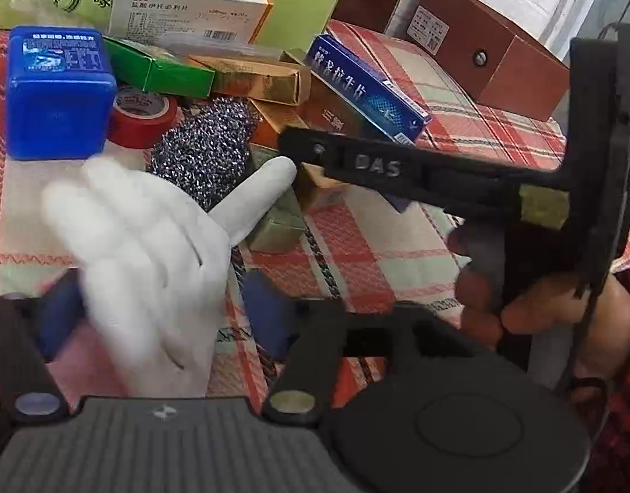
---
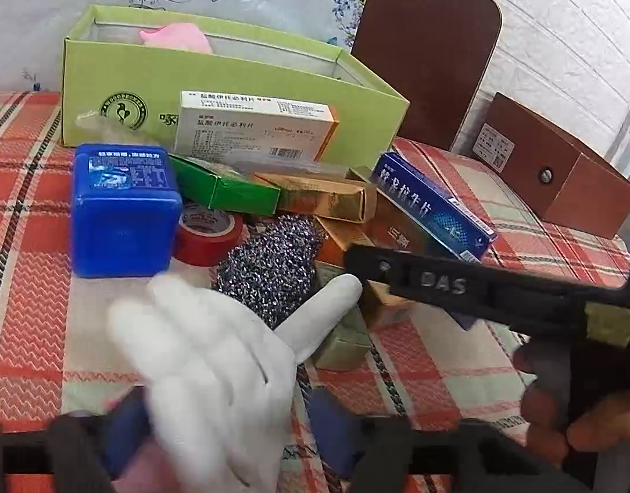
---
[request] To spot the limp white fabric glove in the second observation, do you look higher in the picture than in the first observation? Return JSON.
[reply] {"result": "no"}
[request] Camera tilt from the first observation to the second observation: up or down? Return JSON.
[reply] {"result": "up"}
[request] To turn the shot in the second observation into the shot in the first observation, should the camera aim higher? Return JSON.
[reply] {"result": "no"}
